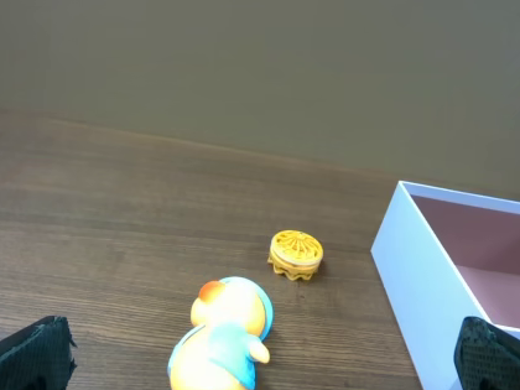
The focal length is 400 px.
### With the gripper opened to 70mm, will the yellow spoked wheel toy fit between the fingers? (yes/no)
yes

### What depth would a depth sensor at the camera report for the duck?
235mm from the camera.

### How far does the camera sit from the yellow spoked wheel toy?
Close to 385mm.

